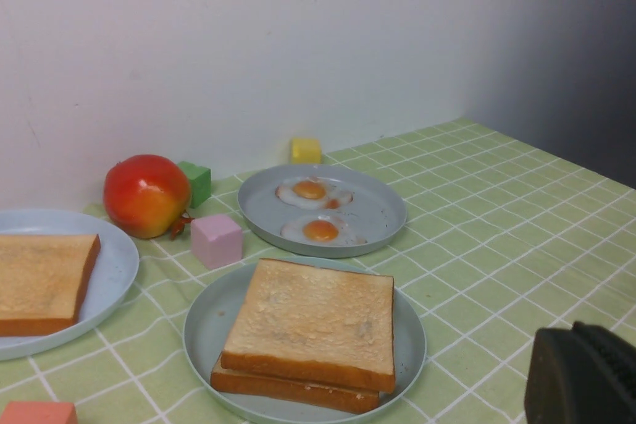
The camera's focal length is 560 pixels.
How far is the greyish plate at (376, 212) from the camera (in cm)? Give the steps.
Actual size ≈ 18.5 cm
Edge pixels: (238, 203), (406, 218)
Size in the image = √((406 − 238)² + (218 − 203)²) = 169 px
Depth = focal length × actual size ÷ size in the image = 560 × 18.5 ÷ 169 = 61.3 cm
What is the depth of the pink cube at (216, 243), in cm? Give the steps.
Actual size ≈ 4.9 cm
Edge pixels: (215, 214), (218, 267)
Size in the image = √((218 − 215)² + (267 − 214)²) = 53 px
Depth = focal length × actual size ÷ size in the image = 560 × 4.9 ÷ 53 = 51.8 cm
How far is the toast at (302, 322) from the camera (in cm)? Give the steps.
Actual size ≈ 11.1 cm
Edge pixels: (239, 313), (393, 335)
Size in the image = √((393 − 239)² + (335 − 313)²) = 156 px
Depth = focal length × actual size ÷ size in the image = 560 × 11.1 ÷ 156 = 39.8 cm
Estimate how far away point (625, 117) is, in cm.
156.7
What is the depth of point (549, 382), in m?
0.10
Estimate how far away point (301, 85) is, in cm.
69.1
